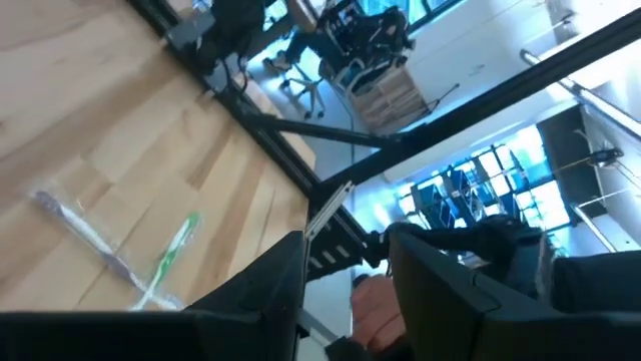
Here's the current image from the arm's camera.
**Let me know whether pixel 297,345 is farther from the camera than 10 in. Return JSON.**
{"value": true}

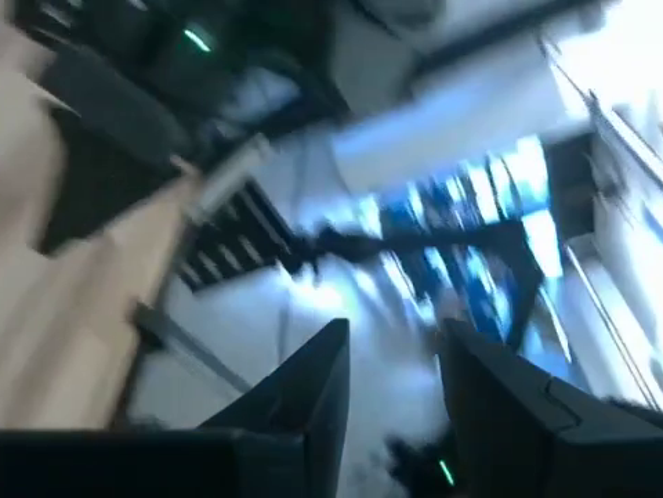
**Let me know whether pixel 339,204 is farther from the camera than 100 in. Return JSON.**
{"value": true}

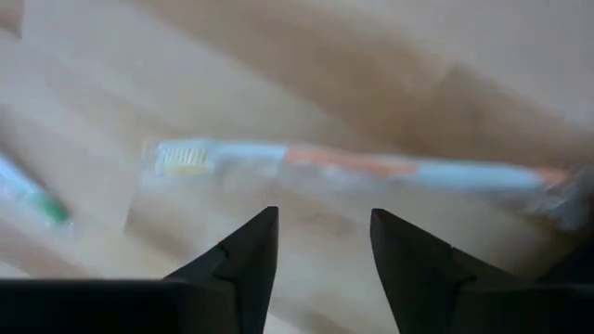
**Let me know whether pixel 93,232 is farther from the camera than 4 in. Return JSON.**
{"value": true}

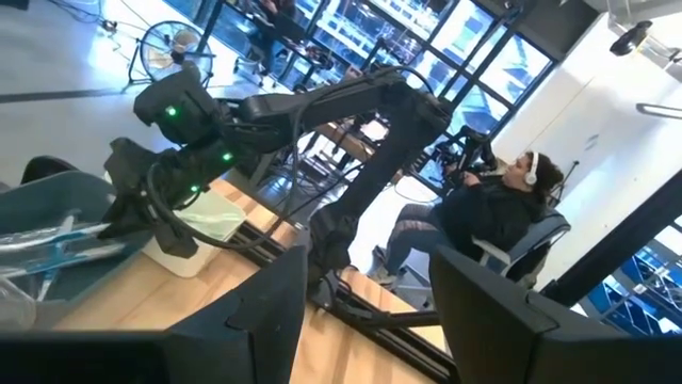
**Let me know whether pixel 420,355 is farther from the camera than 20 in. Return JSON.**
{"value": true}

